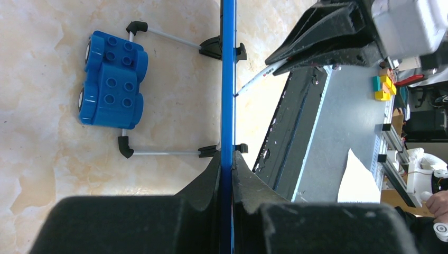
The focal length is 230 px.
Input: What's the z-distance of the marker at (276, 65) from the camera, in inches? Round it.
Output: I'd say 11 inches.
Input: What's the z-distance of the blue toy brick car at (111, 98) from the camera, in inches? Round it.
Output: I'd say 8 inches.
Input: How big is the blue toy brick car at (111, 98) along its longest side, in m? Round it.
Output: 0.09 metres or so.
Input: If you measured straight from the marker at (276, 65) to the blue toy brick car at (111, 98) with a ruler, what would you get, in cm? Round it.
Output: I get 19 centimetres.
